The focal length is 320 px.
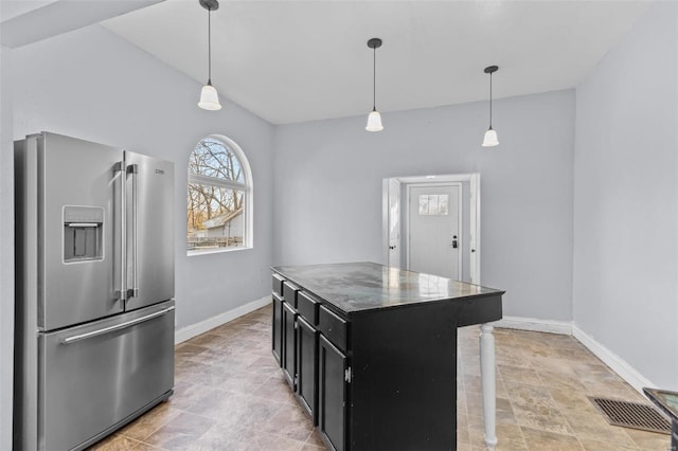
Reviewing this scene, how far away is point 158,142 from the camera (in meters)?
3.27

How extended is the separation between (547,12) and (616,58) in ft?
3.40

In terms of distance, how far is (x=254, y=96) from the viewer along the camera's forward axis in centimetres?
420

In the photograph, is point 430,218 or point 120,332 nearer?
point 120,332

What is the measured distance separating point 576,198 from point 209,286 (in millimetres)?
4508

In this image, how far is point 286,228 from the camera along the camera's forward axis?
533cm

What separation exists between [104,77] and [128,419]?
2.66 meters

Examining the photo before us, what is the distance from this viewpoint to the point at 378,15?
257 centimetres

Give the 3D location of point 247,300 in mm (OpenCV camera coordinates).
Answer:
(-1321, 1077, 4680)

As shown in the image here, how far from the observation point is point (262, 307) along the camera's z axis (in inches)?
196

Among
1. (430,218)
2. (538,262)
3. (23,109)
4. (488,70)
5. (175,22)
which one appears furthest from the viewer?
(430,218)

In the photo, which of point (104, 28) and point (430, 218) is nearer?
point (104, 28)

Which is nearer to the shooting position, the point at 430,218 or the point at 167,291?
the point at 167,291

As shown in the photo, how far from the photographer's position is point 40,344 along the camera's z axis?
1675mm

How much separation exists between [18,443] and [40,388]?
37 centimetres

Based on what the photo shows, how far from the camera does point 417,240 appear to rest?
502 centimetres

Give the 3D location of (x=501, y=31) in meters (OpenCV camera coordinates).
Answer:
(1.39, -1.66, 2.77)

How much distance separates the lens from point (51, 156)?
1705 mm

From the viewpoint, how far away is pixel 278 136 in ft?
17.7

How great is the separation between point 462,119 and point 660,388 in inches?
133

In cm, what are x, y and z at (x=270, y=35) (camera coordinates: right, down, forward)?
(-60, -166, 283)

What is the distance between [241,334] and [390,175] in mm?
2931

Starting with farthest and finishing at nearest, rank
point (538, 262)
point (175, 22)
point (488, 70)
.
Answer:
point (538, 262) → point (488, 70) → point (175, 22)
